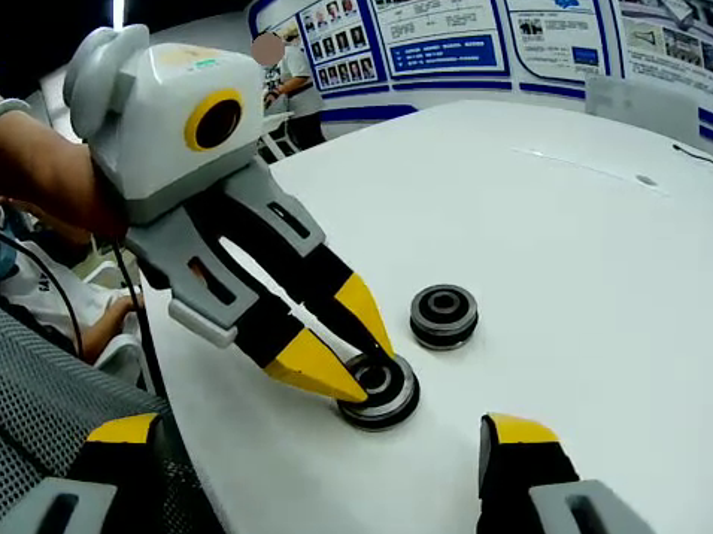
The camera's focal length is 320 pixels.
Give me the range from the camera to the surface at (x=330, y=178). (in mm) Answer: 487 mm
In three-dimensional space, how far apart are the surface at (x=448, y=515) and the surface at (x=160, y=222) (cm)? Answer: 17.8 cm
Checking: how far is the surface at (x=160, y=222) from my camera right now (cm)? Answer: 11.6 cm
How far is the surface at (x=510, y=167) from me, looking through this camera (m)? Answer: 0.401 m
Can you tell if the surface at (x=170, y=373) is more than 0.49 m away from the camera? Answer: no
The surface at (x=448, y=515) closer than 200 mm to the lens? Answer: yes
